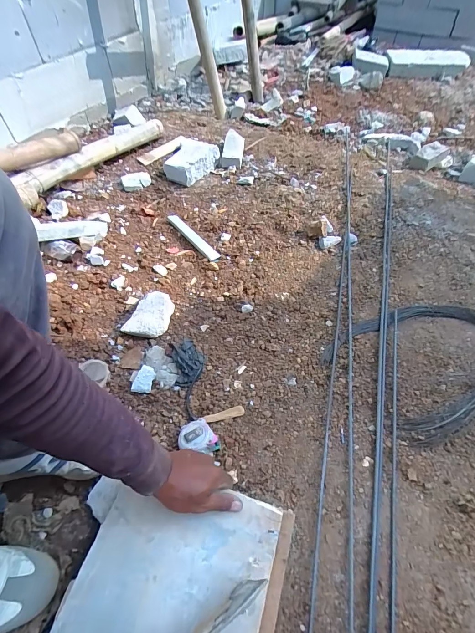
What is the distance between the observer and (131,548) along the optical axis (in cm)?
42.9

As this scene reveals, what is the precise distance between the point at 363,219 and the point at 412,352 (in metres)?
0.493

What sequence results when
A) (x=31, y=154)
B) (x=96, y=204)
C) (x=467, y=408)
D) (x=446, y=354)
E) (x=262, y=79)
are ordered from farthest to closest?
(x=262, y=79) > (x=96, y=204) > (x=31, y=154) > (x=446, y=354) > (x=467, y=408)

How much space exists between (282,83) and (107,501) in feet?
6.580

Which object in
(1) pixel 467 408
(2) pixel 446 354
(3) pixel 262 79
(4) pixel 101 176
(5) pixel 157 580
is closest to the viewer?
(5) pixel 157 580

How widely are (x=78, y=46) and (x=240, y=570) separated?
215.4cm

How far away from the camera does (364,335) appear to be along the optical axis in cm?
72.8

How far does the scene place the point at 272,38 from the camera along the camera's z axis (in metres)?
1.974

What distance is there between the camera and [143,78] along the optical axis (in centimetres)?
195.8

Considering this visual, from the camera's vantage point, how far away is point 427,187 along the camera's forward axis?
3.625 ft

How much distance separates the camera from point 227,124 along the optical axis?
1.529 m

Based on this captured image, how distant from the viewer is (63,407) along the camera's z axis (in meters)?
0.307

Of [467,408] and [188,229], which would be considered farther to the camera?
[188,229]

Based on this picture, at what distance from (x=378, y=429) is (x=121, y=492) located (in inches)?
18.81

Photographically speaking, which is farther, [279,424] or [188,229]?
[188,229]

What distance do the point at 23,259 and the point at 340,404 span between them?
0.594 m

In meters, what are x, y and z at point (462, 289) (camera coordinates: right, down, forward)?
(0.599, -0.072, 0.815)

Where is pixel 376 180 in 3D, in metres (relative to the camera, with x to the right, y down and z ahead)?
(0.515, -0.503, 1.133)

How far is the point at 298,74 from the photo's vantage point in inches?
67.34

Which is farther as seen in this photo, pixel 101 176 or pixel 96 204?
pixel 101 176

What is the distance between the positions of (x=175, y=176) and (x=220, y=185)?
17.7 cm

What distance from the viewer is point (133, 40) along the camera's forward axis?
188.4cm

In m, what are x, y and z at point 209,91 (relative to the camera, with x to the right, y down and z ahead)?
(-0.173, -1.415, 1.922)
